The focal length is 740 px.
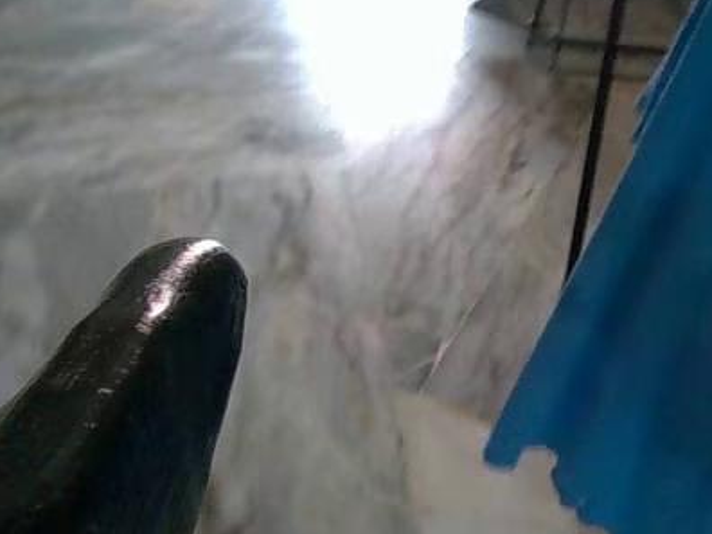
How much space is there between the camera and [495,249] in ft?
3.747

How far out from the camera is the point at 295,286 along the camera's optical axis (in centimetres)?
108.1

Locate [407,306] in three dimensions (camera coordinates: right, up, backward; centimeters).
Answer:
(7.6, -5.6, -105.8)

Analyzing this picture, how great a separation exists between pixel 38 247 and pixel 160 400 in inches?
44.79

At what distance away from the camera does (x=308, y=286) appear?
1.082m

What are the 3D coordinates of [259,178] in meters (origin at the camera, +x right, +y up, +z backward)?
(-0.159, 0.150, -1.257)

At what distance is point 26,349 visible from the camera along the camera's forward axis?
0.987 meters

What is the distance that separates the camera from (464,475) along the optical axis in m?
0.875

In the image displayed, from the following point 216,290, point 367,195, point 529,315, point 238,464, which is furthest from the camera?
point 367,195

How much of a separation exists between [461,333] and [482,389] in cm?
9.5

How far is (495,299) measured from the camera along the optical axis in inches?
42.05

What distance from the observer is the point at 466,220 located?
1.191m

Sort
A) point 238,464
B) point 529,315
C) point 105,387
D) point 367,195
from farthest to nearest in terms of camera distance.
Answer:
point 367,195 > point 529,315 > point 238,464 > point 105,387

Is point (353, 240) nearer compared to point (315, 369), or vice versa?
point (315, 369)

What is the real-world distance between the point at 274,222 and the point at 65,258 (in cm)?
30.3

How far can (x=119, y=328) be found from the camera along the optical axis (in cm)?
7.7

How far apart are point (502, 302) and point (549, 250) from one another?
0.144 metres

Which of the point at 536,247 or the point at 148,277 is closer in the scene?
the point at 148,277

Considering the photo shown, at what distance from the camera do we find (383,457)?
89.1 centimetres

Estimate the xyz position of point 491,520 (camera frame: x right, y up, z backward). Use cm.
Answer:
(15.7, -29.1, -83.7)

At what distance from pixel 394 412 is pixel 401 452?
56mm

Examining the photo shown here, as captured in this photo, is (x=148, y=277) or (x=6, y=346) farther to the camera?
(x=6, y=346)

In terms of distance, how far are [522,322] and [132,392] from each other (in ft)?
3.294
